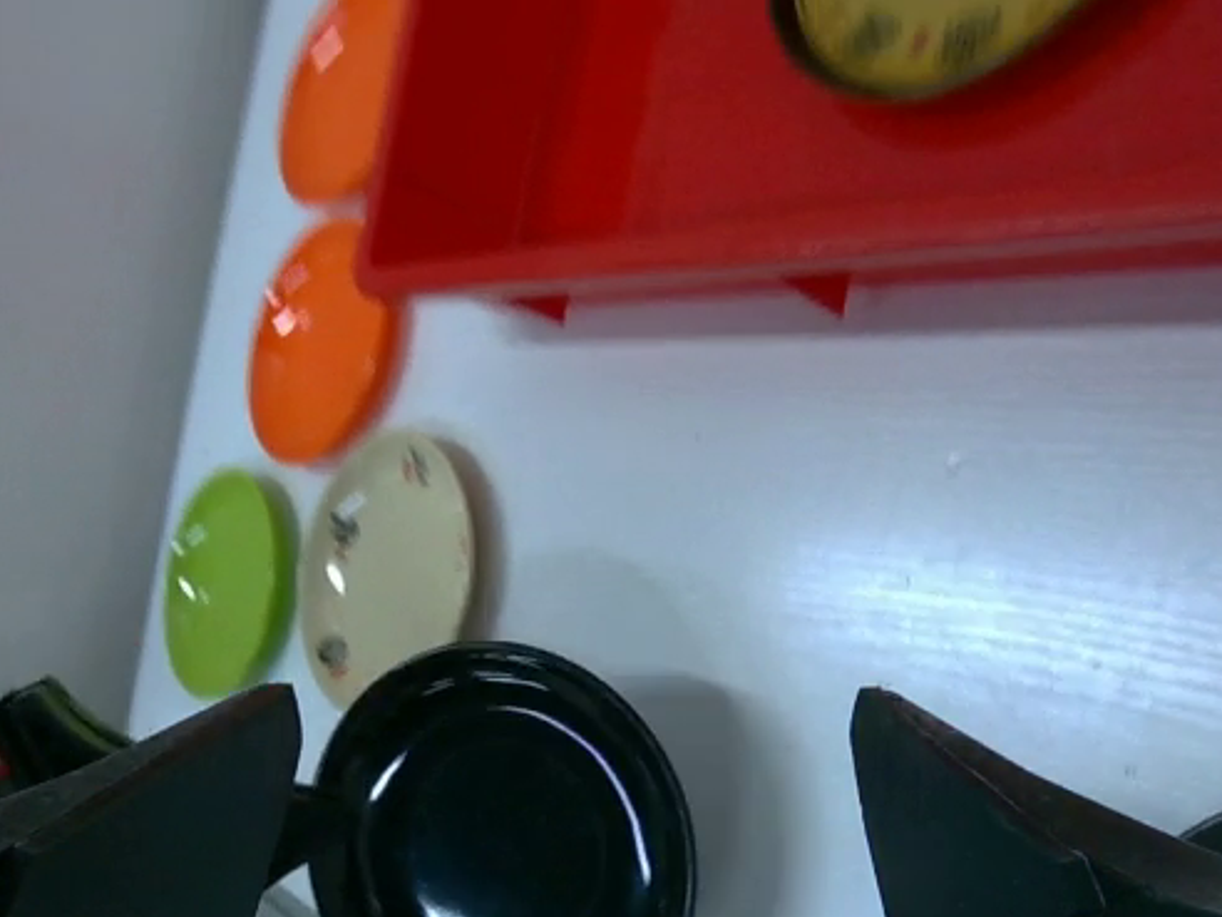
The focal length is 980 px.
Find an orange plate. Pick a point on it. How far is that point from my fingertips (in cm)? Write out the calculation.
Where the fingertips would meet: at (569, 709), depth ≈ 14.9 cm
Orange plate: at (324, 336), depth ≈ 57.3 cm
Ahead = object depth - fingertip depth = 57.3 - 14.9 = 42.4 cm
Right of the fingertips ≈ -16.1 cm
Down from the fingertips ≈ -16.5 cm
Total distance = √(ahead² + right² + down²) = √(42.4² + (-16.1)² + (-16.5)²) = 48.3 cm
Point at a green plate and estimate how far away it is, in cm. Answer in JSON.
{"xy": [229, 567], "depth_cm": 63.4}
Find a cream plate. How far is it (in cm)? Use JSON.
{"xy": [391, 547], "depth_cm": 52.2}
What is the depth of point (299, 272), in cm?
60.4
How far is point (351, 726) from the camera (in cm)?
37.0
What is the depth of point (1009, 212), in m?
0.233
